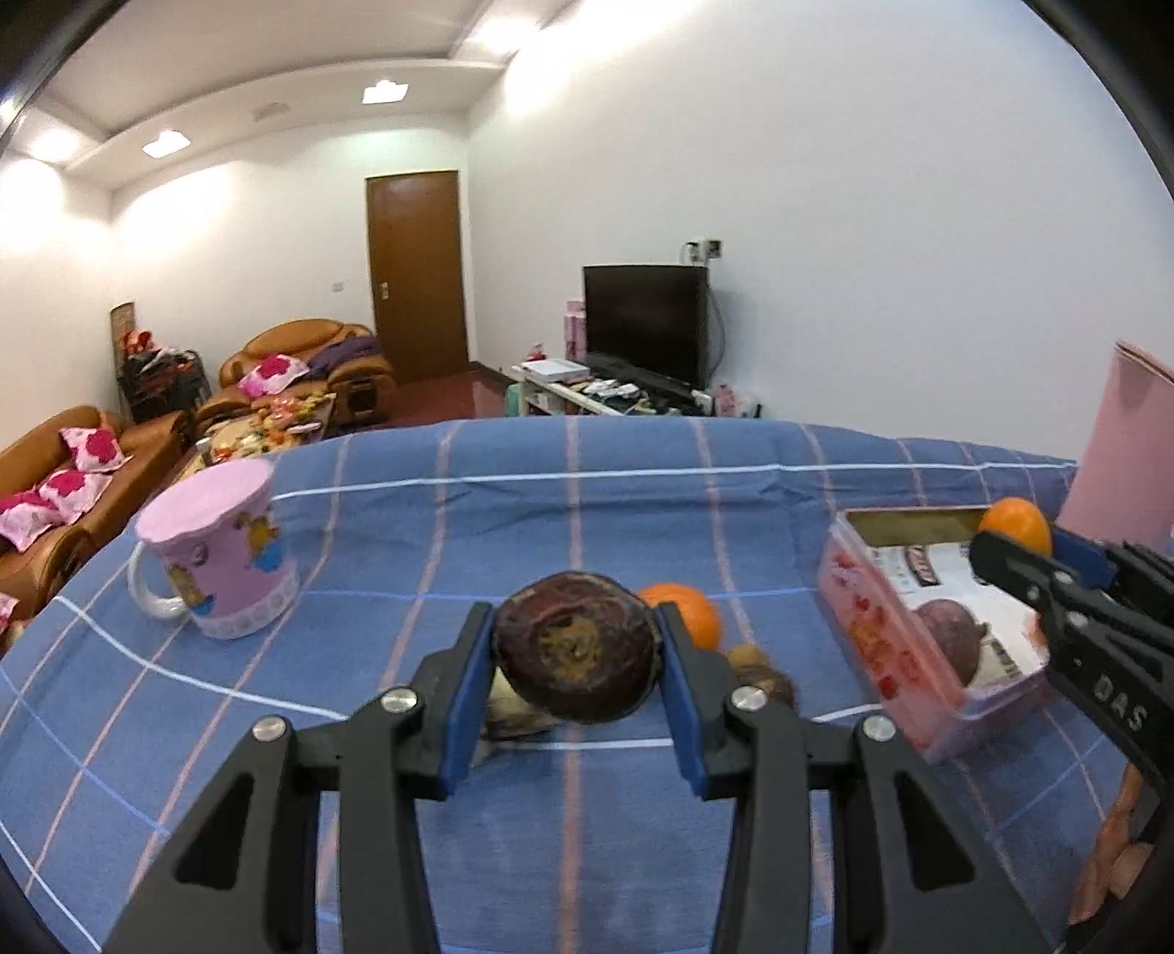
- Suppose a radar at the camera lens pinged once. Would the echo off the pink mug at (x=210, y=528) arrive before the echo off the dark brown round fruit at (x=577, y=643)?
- No.
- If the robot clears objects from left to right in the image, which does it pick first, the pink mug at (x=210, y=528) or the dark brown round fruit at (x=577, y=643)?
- The pink mug.
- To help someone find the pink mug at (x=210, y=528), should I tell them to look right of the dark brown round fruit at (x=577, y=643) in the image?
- No.
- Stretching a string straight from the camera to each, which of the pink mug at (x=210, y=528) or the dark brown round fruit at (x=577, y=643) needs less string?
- The dark brown round fruit.
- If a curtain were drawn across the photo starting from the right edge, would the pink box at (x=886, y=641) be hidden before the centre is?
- Yes.
